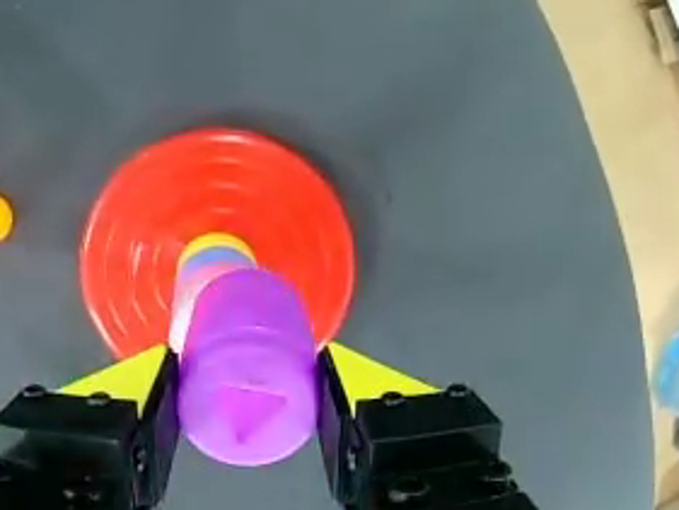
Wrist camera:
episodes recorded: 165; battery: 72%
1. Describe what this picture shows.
A black and yellow gripper holds a purple cup-like object over a round red dish on a dark grey table.
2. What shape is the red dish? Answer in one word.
Round
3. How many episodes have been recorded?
165 episodes
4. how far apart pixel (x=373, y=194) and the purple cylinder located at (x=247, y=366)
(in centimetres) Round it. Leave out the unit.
25
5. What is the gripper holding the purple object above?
a red plate
